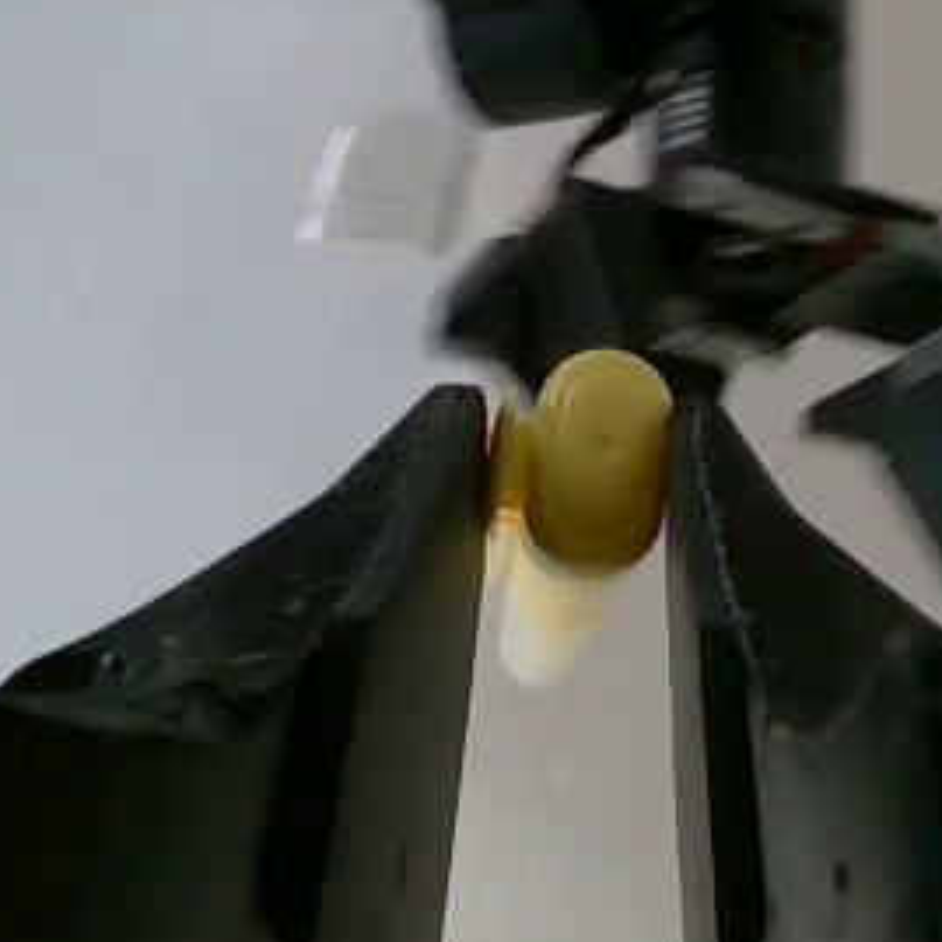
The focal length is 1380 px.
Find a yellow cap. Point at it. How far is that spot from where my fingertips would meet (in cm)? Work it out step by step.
Where the fingertips would meet: pixel (573, 432), depth ≈ 14.9 cm
Yellow cap: pixel (604, 407), depth ≈ 14.0 cm
Ahead = object depth - fingertip depth = 14.0 - 14.9 = -0.9 cm
Right of the fingertips ≈ 0.3 cm
Down from the fingertips ≈ -0.4 cm
Total distance = √(ahead² + right² + down²) = √((-0.9)² + 0.3² + (-0.4)²) = 1.0 cm
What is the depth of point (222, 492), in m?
0.810
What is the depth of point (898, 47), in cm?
80.4
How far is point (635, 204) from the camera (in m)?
0.297
